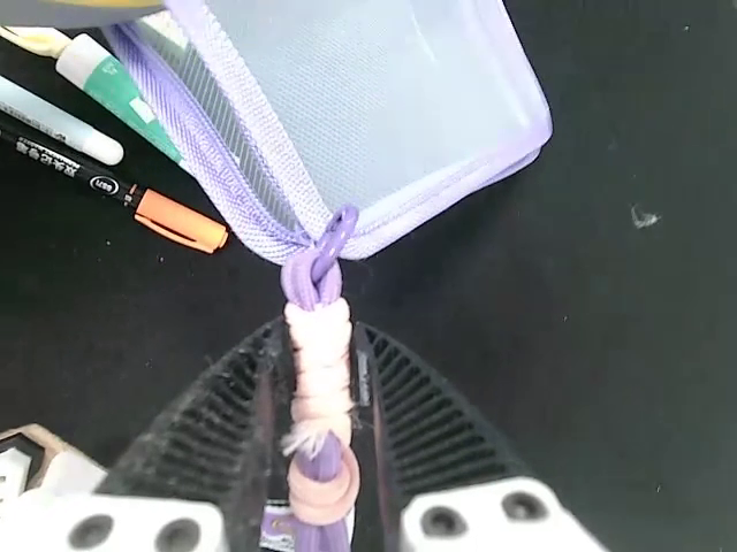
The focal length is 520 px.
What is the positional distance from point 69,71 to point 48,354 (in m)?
0.12

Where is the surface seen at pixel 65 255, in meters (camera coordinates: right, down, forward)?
(-0.133, -0.006, 0.234)

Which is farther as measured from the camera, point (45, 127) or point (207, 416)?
point (45, 127)

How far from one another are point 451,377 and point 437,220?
93 millimetres

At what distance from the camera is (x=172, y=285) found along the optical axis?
0.25 metres

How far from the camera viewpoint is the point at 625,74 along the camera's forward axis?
0.34m

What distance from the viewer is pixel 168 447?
0.296ft

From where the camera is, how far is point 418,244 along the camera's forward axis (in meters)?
0.30

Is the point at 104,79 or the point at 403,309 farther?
the point at 403,309

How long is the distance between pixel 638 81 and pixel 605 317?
158mm

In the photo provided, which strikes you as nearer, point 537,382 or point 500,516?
point 500,516

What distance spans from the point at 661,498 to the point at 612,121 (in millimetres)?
265

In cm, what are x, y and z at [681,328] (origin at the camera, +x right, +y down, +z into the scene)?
(22.5, 4.2, 37.0)

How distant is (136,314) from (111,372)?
1.13 inches

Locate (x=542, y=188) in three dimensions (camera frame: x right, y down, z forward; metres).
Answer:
(0.113, -0.050, 0.325)

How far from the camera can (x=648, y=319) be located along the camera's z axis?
35.9 centimetres

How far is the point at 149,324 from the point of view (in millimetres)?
248

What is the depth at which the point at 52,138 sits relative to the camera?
226 mm

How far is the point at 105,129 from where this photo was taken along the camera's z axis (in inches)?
9.35

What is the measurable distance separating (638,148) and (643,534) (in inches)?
10.50

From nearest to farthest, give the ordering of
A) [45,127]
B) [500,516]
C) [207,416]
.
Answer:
[500,516] < [207,416] < [45,127]

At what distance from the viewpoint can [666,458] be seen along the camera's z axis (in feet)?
1.21

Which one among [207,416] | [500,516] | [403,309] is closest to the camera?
[500,516]
